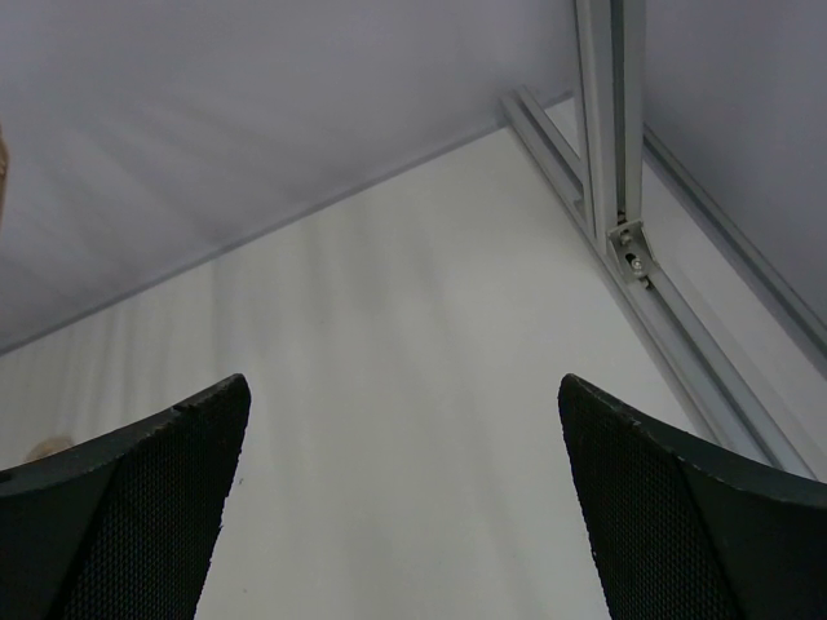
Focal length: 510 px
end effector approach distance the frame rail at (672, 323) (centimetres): 21
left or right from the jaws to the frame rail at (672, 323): right
